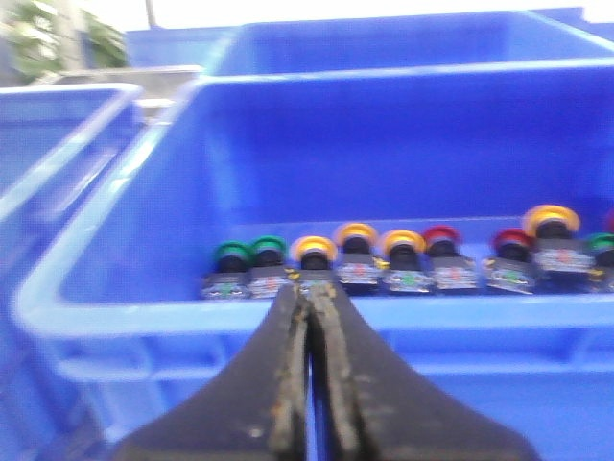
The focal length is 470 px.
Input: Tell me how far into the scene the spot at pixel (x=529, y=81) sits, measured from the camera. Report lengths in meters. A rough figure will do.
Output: It's 0.42 m away.
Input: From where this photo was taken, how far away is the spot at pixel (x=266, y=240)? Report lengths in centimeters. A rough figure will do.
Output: That's 43 cm.
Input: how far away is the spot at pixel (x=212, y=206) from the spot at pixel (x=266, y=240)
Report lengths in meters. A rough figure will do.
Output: Straight line: 0.06 m.
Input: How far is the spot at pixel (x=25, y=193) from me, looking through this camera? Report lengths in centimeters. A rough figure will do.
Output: It's about 27 cm away.
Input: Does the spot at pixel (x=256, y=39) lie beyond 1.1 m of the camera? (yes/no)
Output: no
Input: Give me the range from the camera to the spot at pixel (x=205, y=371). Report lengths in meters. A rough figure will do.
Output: Depth: 0.18 m.
